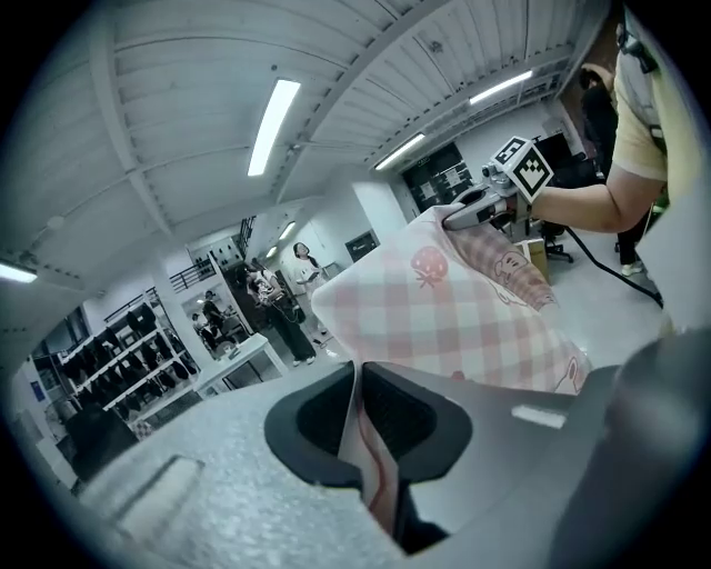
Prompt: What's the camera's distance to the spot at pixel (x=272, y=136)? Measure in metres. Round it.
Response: Around 1.17 metres.

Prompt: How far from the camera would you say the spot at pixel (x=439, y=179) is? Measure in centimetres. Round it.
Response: Close to 396 centimetres.

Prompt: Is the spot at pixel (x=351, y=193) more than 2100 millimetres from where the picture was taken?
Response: Yes.

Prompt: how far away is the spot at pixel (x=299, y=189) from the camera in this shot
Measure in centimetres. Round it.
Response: It's about 315 centimetres away.

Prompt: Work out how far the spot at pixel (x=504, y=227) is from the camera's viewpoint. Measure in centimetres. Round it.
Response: Close to 23 centimetres.

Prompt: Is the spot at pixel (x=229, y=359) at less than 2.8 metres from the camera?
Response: Yes.

